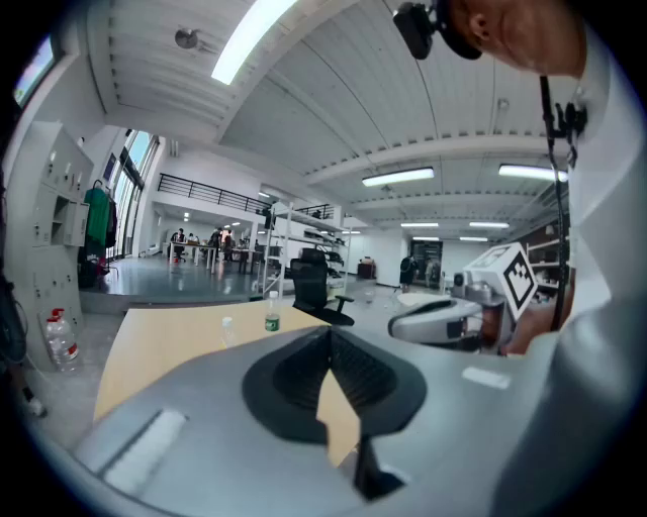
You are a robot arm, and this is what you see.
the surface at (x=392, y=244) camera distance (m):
5.37
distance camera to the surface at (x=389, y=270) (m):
5.51
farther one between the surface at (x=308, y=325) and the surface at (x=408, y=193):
surface at (x=408, y=193)
